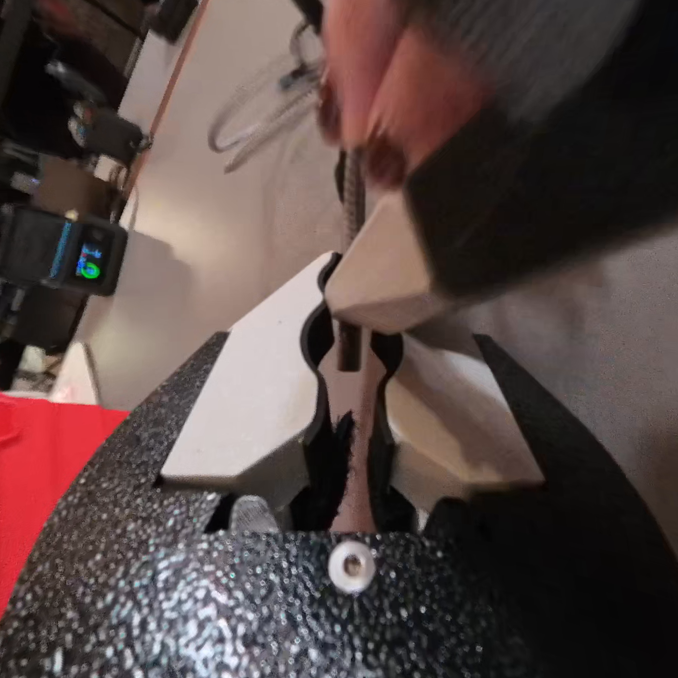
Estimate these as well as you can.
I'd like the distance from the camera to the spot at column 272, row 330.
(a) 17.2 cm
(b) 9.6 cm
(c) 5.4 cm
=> b
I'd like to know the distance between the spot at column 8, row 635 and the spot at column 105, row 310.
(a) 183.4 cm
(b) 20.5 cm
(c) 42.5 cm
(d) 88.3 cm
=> c
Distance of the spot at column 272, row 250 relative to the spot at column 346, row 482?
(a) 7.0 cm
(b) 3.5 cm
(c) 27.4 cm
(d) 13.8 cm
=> d
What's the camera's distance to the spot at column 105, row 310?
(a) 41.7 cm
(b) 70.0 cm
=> a
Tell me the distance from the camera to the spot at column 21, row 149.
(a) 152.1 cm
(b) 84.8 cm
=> a
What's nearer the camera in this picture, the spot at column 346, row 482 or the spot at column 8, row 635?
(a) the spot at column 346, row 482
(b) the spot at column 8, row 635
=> b
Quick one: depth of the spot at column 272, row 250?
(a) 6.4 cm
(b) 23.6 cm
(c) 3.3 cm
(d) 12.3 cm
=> b
